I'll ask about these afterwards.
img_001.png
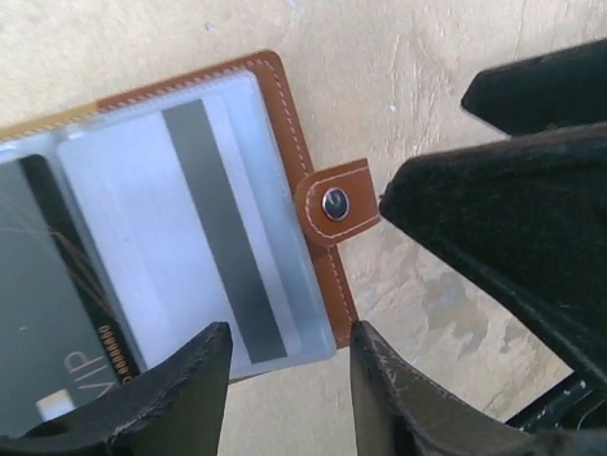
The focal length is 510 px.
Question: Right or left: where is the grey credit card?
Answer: left

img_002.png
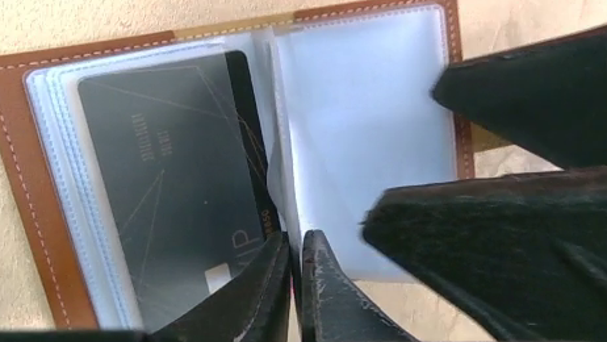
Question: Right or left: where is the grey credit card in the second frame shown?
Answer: left

